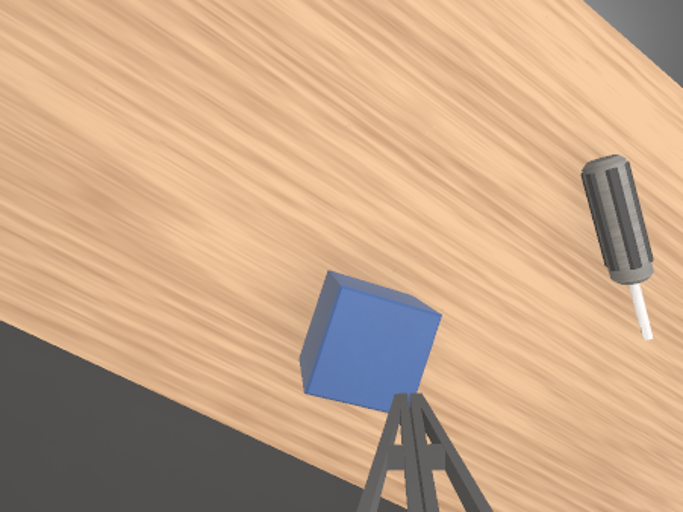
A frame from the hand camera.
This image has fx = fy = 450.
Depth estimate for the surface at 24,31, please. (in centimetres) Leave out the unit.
20.4

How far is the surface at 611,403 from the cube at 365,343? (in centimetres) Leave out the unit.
18.1

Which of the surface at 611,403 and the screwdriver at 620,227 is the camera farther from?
surface at 611,403

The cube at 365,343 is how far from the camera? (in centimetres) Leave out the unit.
19.0

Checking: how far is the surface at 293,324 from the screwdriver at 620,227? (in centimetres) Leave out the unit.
18.3

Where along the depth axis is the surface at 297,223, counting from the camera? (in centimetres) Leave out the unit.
22.8

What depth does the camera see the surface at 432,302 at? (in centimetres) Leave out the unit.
24.3

